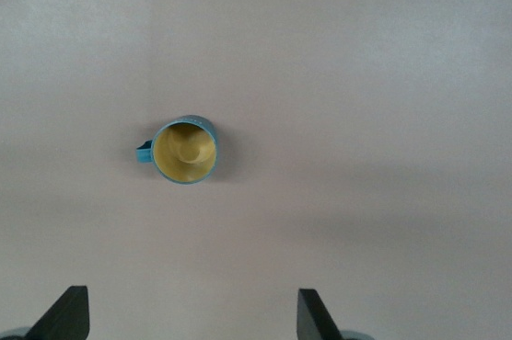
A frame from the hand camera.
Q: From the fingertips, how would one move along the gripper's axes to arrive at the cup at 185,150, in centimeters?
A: 3.7cm left, 4.1cm up, 38.0cm forward
